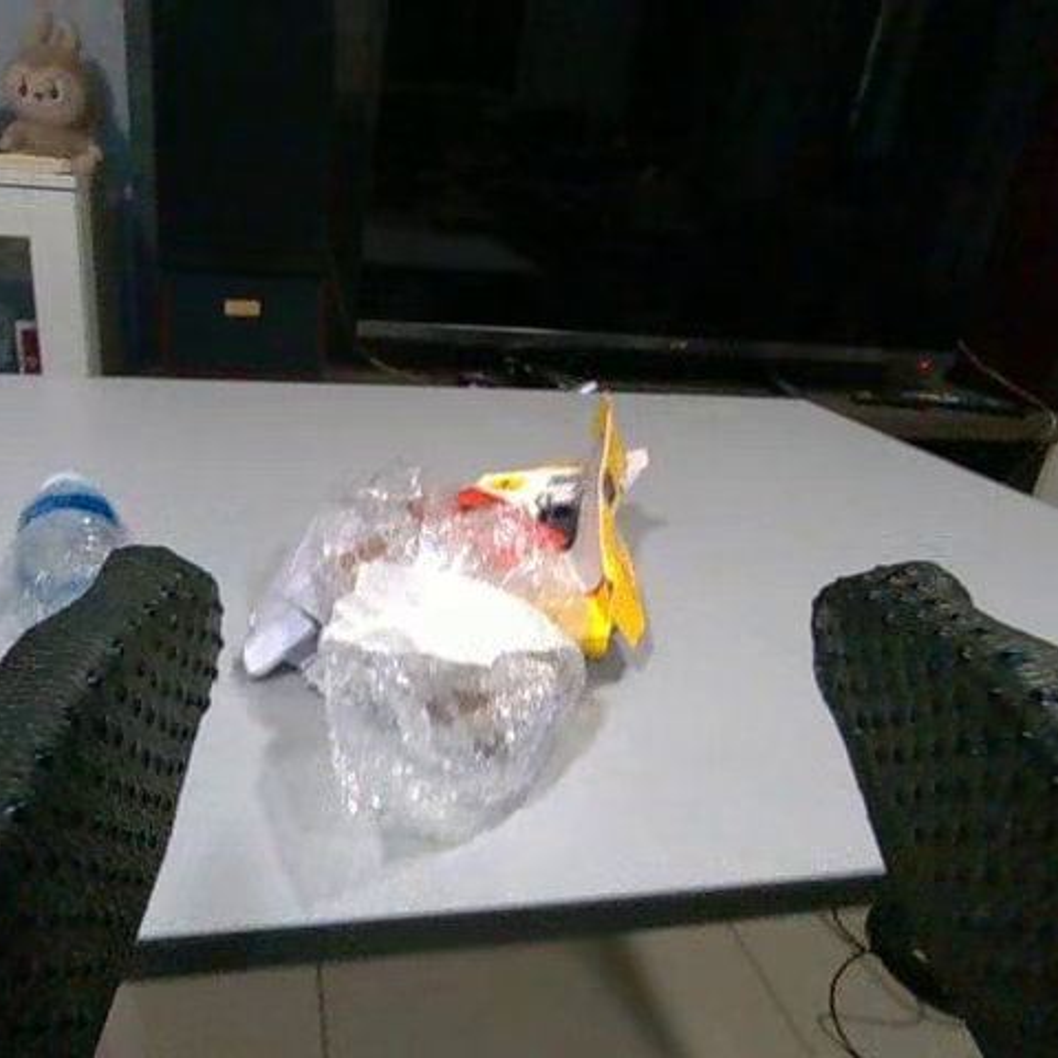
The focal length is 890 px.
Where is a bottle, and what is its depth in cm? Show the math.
Location: (69, 527)
Endpoints: (20, 593), (100, 493)
Span in the image = √((100 - 20)² + (593 - 493)²) = 128 px
Real span ≈ 6.0 cm
Distance = focal length · real span / span in the image = 890 · 6.0 / 128 = 41.7 cm
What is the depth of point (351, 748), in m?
0.296
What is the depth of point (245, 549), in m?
0.494
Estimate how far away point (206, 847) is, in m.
0.282
